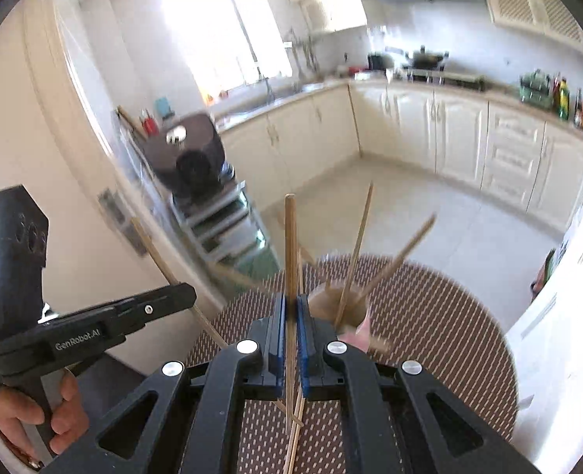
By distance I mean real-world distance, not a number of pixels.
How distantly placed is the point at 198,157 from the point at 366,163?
172.9 cm

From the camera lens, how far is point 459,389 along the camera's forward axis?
8.68 inches

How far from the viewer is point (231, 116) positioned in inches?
67.15

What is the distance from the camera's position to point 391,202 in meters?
1.588

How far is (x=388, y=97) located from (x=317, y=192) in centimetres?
99.0

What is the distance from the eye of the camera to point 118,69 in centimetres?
110.3

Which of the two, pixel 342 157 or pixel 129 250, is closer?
pixel 129 250

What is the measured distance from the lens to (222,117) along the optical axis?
1805 mm

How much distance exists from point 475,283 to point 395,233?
1.914ft

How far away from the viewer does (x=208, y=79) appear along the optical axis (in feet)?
5.538

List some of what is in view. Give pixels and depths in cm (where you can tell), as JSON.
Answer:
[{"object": "metal rack", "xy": [220, 221], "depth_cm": 94.8}, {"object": "pink cup", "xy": [358, 332]}]

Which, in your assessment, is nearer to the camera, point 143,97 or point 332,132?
point 143,97

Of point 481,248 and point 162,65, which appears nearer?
point 481,248

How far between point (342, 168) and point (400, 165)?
537 mm

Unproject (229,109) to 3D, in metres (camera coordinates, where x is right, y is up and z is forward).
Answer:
(-0.535, 1.110, 1.842)

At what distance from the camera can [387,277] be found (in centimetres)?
40.0

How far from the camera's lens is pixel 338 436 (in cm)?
23.3

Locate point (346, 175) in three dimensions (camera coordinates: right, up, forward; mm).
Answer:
(475, 533, 2003)
